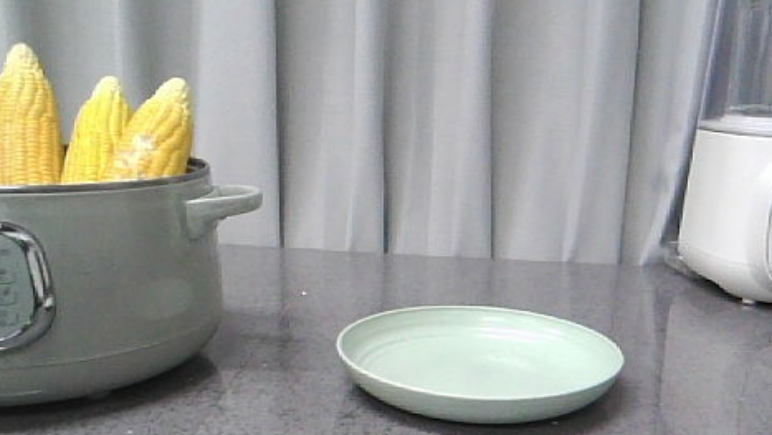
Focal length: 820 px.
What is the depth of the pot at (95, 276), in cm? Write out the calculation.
Physical size ~ 12.2 cm
Endpoints: (85, 184), (108, 390)
Size in the image = sqrt((108 - 85)**2 + (390 - 184)**2) = 207 px
Depth = focal length * physical size / size in the image = 820 * 12.2 / 207 = 48.3 cm
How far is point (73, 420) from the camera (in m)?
0.486
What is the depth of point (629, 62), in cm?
92.5
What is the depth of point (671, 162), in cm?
95.7
